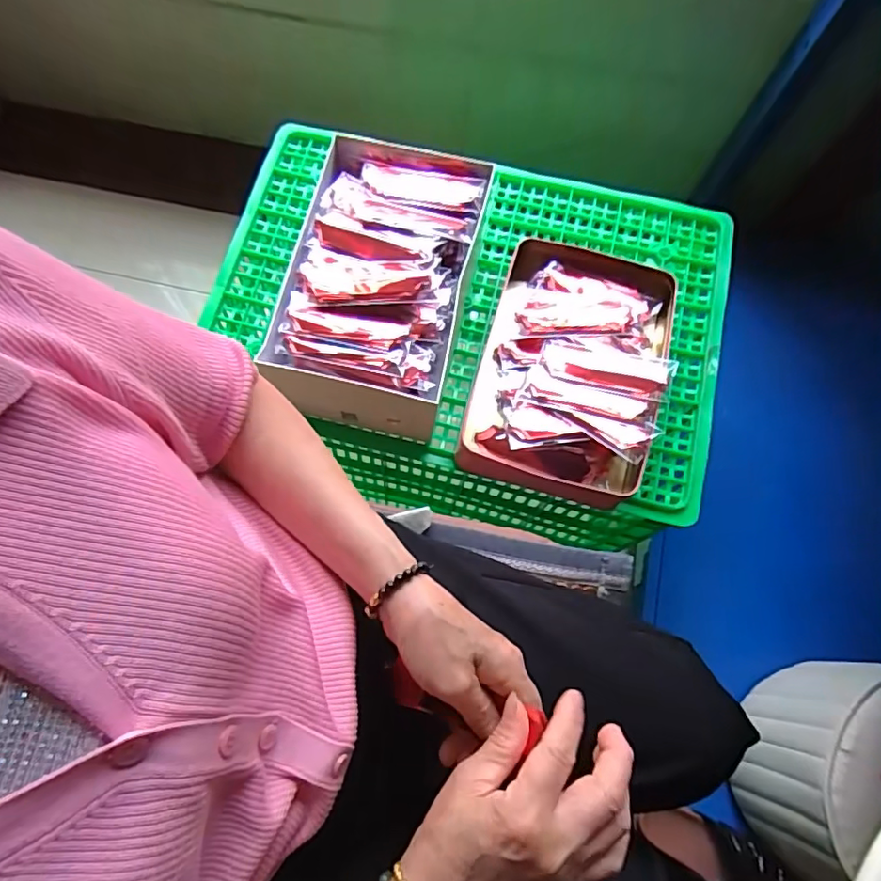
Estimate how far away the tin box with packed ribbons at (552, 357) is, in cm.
66.6
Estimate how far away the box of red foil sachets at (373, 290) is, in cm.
65.7
